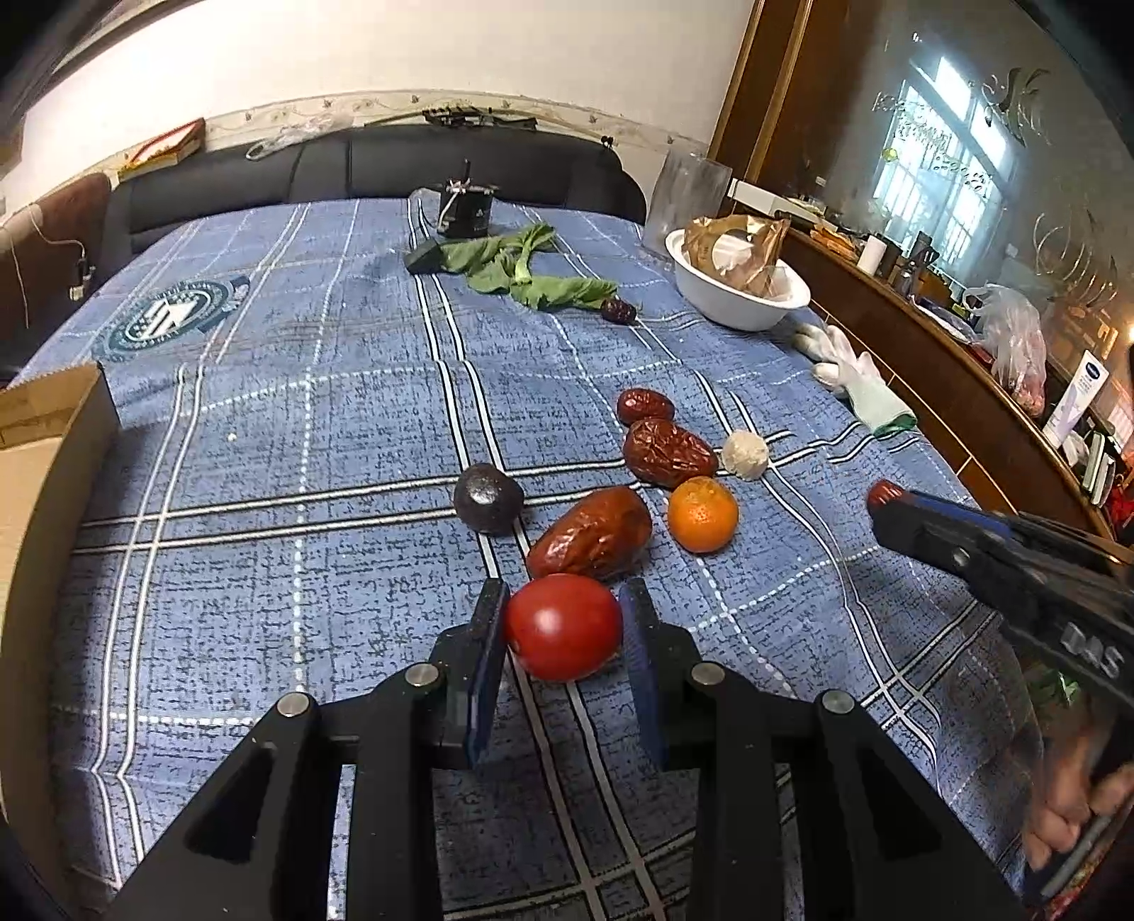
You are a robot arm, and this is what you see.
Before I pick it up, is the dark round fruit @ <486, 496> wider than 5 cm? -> No.
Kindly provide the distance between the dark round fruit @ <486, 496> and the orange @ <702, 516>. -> 8.2 cm.
